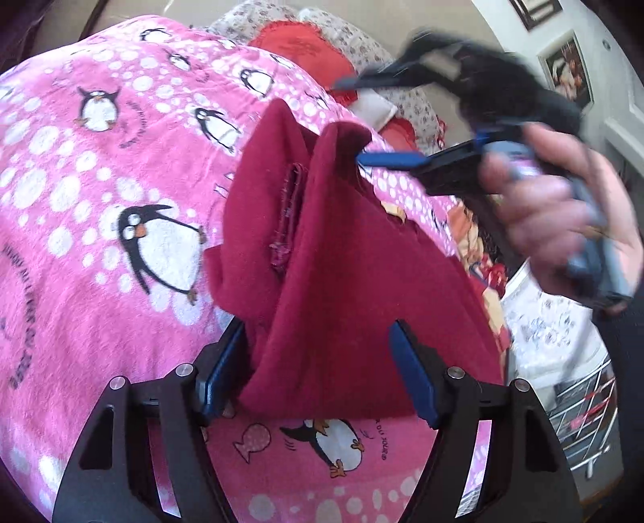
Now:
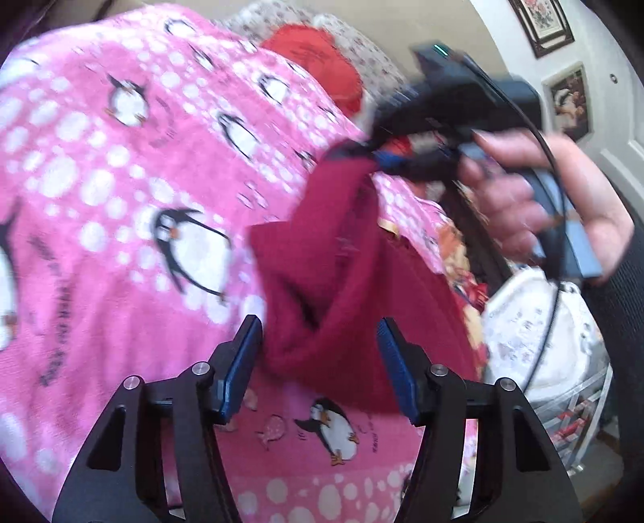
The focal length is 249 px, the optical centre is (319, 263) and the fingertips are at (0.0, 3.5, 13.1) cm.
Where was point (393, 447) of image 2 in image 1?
[408, 452]
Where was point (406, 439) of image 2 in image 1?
[423, 441]
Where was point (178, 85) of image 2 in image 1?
[150, 87]
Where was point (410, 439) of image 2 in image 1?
[428, 442]
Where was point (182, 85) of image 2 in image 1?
[156, 87]
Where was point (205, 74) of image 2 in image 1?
[180, 74]
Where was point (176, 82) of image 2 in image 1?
[149, 85]
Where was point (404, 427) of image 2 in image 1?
[420, 427]
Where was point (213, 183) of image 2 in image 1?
[188, 177]
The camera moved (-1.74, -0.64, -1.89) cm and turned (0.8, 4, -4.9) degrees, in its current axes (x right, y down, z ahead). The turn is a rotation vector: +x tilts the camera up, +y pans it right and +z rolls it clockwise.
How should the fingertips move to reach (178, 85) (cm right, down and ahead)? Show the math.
Same point in image 1: (150, 87)
Lens distortion: too large to triangulate
Depth ≈ 14.4 cm
Right of the camera ≈ -11.9 cm
Down from the camera ≈ -15.0 cm
From the fingertips = (right, down, depth) − fingertips = (-11.9, -15.0, 14.4) − (0.0, 3.5, 13.1) = (-11.9, -18.5, 1.3) cm
Would the fingertips close on that exact spot? no
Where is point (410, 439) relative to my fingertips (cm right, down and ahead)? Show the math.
Same point in image 1: (428, 442)
Lens distortion: significant, but it mostly cancels in the depth
Corrected for the turn = (428, 442) rotated by (-0.8, -4, 4.9) degrees = (393, 450)
Parallax in x = 393 − 410 = -17 px
Pixels from centre = 393 − 319 = 74 px
Depth = (focal length × move right − pixels from centre × move ahead) ÷ parallax = (249 × (-1.74) − 74 × (-1.89)) ÷ (-17) = (-433.26 − (-139.86)) ÷ (-17) = -293.4 ÷ (-17) = 17.3 cm
Right of the camera ≈ 8.3 cm
Down from the camera ≈ 16.0 cm
From the fingertips = (right, down, depth) − fingertips = (8.3, 16.0, 17.3) − (0.0, 3.5, 13.1) = (8.3, 12.5, 4.2) cm
Would the fingertips close on that exact spot? no
